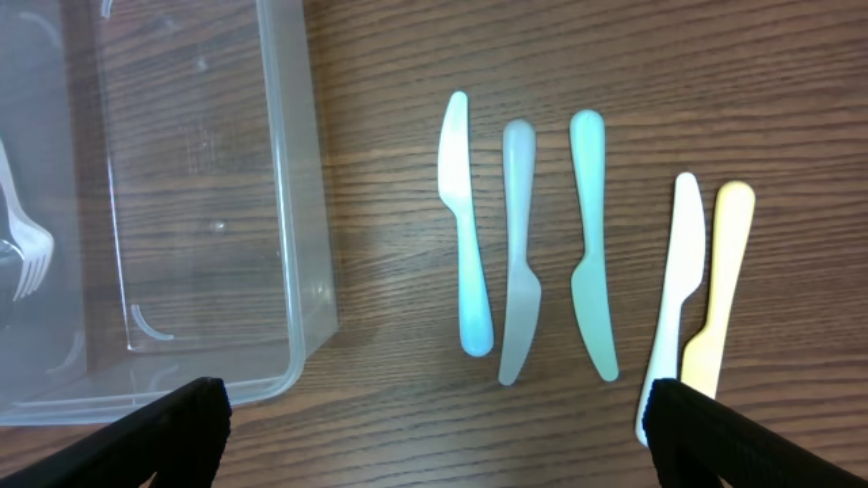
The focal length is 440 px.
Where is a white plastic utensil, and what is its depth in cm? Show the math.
Pixel: (520, 136)
Endpoints: (519, 371), (523, 121)
Apparent size = sqrt((523 - 519)^2 + (371 - 121)^2) = 250 px
Physical size: about 16.6 cm
Depth = focal length * physical size / apparent size = 440 * 16.6 / 250 = 29.2 cm
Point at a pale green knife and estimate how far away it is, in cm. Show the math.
Pixel: (586, 126)
Endpoints: (582, 111), (597, 369)
Apparent size = sqrt((597 - 582)^2 + (369 - 111)^2) = 258 px
Physical size: about 16.9 cm
Depth = focal length * physical size / apparent size = 440 * 16.9 / 258 = 28.8 cm
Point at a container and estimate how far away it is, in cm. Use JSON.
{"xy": [158, 114], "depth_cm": 32.3}
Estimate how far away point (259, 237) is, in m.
0.313
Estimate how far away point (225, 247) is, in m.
0.316
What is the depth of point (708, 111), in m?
0.283
